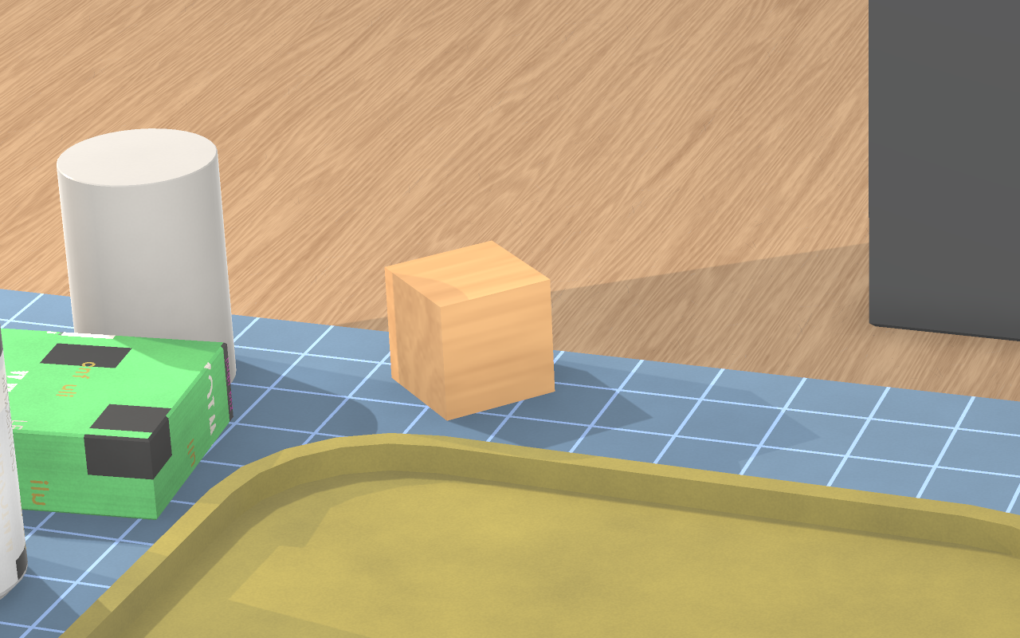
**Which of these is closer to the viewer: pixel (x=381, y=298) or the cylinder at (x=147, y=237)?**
The cylinder at (x=147, y=237).

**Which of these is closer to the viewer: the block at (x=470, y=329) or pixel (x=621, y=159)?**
The block at (x=470, y=329).

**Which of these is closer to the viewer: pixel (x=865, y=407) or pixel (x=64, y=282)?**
Pixel (x=865, y=407).

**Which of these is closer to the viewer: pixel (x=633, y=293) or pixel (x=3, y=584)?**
Pixel (x=3, y=584).

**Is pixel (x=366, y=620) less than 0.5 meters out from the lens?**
No.

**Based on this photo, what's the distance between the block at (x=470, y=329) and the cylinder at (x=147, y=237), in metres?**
roughly 0.106 meters

